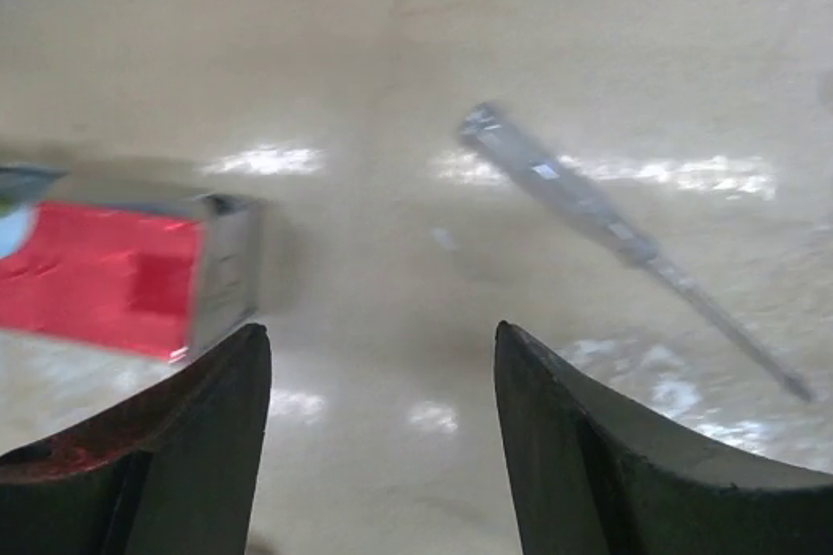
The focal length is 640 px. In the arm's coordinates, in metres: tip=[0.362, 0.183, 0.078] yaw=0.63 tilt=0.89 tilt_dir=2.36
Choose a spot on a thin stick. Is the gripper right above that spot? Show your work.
Thin stick: at (617, 237)
Spot straight below the gripper: (419, 314)
Gap right in the picture ≈ 0.063 m
Gap up in the picture ≈ 0.026 m
Picture right, in the arm's axes = (cos(yaw), sin(yaw)) = (cos(0.63), sin(0.63)) = (0.808, 0.589)
Picture up, in the arm's axes = (-sin(yaw), cos(yaw)) = (-0.589, 0.808)
Move = gap right × picture right + gap up × picture up = 0.063 × (0.808, 0.589) + 0.026 × (-0.589, 0.808) = (0.036, 0.058) m
Target = tip + move = (0.362, 0.183) + (0.036, 0.058) = (0.398, 0.241) m
Distance to move = √(0.036² + 0.058²) = 0.068 m
Lined up (within 0.02 m)? 0.068 ≥ 0.02, so no
